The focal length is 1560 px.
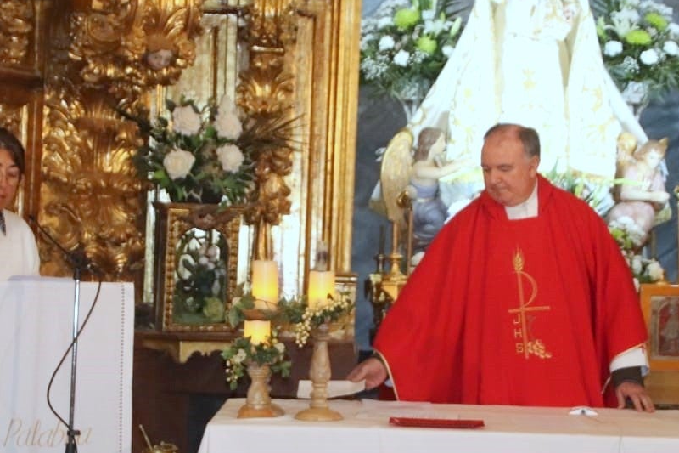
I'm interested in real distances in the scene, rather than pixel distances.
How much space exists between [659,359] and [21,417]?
16.3 ft

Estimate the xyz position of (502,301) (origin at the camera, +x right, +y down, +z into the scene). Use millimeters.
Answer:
(692, 318, 6652)

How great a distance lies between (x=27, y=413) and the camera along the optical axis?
5262mm

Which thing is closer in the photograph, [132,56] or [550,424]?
[550,424]

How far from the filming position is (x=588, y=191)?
9843mm

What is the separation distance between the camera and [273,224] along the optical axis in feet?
29.9

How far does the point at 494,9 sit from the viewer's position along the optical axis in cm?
1014

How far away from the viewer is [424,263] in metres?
6.69

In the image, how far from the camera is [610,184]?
9.87m

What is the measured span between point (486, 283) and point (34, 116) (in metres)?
3.18

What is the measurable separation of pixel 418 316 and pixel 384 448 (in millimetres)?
1786

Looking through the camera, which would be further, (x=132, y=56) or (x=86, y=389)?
(x=132, y=56)

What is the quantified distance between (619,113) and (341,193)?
207cm

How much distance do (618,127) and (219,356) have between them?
317cm

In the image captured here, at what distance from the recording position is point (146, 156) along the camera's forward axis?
8.61m

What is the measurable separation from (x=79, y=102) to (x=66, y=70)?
192 mm

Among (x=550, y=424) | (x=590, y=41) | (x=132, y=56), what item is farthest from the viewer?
(x=590, y=41)

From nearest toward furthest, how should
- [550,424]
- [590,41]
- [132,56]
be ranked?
[550,424] < [132,56] < [590,41]

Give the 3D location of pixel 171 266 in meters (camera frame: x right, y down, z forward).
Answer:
(-0.92, 0.22, 8.52)

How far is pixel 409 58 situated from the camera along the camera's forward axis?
1012cm

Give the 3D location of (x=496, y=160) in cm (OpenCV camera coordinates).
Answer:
(66, -28, 659)

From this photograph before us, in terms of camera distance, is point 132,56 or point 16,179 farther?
point 132,56

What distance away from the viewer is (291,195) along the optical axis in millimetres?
9176
